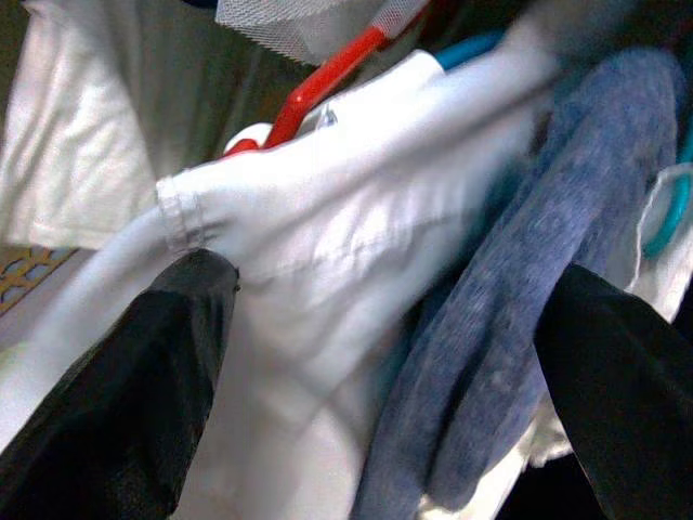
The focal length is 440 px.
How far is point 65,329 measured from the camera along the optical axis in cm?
9.3

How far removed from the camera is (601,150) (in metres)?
0.089

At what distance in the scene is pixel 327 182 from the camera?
0.102 meters

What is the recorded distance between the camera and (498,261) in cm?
8.8

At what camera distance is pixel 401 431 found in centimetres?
11.4

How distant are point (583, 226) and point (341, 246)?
54mm

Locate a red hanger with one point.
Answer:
[325, 81]

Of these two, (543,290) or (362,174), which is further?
(362,174)

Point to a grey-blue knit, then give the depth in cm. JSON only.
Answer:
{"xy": [520, 293], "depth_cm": 8.6}

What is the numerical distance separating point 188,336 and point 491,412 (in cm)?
6.0

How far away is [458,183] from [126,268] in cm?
8.3

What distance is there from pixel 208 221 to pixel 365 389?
0.069 meters

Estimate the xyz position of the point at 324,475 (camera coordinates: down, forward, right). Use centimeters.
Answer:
(6.1, 12.3, -0.6)

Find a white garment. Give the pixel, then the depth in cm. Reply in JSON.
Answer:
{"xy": [357, 250], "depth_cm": 11.3}

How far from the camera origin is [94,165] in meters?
0.281

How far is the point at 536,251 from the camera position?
8.5 centimetres

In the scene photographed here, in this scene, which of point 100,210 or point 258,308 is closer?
point 258,308

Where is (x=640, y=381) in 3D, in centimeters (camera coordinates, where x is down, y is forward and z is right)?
(1.8, 6.3, 4.2)

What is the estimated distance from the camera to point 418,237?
4.55 inches

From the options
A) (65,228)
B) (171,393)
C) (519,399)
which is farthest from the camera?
(65,228)
